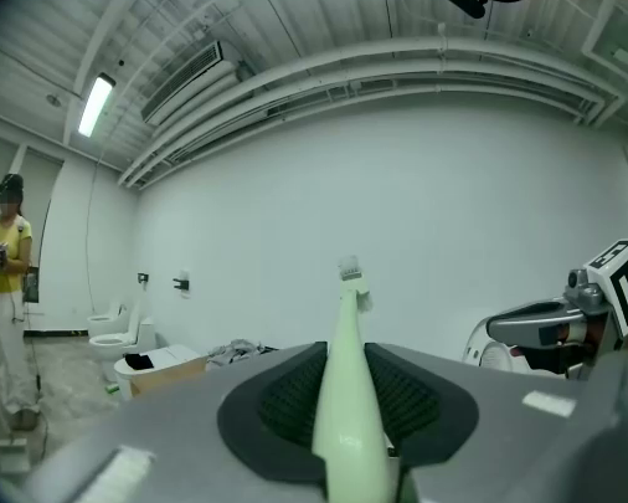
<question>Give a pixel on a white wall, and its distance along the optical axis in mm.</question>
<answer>(463, 215), 875 mm</answer>
